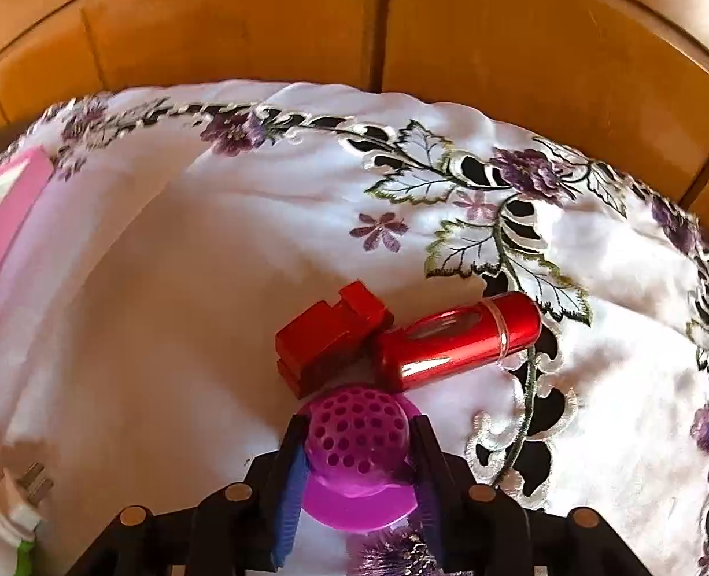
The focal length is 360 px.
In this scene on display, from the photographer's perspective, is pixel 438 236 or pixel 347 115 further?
pixel 347 115

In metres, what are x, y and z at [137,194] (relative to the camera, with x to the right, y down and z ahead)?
(-0.139, -0.065, 0.194)

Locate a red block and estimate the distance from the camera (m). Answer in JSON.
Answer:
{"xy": [329, 335], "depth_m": 0.116}

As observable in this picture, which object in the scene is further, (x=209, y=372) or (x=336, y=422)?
(x=209, y=372)

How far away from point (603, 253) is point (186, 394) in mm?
240

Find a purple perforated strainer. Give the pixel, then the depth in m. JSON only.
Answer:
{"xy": [358, 447], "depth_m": 0.089}

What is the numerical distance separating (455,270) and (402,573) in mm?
135

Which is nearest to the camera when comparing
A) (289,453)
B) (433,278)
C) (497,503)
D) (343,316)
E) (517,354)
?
(497,503)

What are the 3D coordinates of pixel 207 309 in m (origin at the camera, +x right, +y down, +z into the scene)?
(-0.067, 0.008, 0.152)

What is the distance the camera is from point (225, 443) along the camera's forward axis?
119 mm

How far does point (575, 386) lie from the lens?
13.6 cm

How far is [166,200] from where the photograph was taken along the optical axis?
0.621ft

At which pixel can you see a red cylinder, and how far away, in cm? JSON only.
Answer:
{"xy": [460, 340], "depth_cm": 12.5}

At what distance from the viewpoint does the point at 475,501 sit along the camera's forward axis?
6.9cm

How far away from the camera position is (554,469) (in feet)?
0.375

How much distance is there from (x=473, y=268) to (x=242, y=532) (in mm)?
151

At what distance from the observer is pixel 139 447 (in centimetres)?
11.4

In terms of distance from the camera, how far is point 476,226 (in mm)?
187

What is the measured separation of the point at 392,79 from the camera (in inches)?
12.34

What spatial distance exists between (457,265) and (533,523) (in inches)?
5.01
